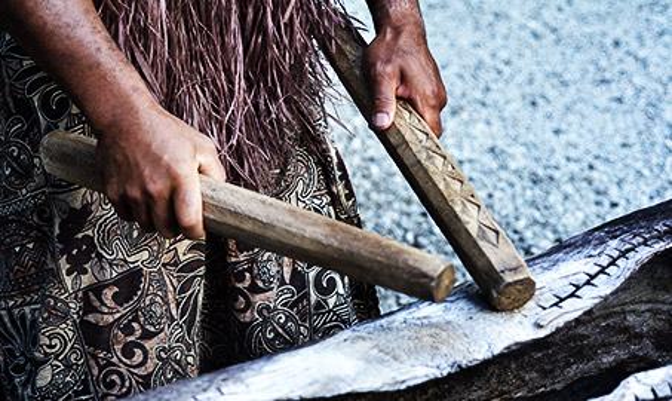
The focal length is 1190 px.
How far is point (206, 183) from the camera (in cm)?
99.1
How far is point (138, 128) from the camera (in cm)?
99.0
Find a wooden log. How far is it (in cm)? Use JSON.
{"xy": [282, 227], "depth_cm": 95.5}
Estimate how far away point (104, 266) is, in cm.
111.8
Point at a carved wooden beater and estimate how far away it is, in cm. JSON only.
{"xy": [439, 186], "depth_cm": 105.9}
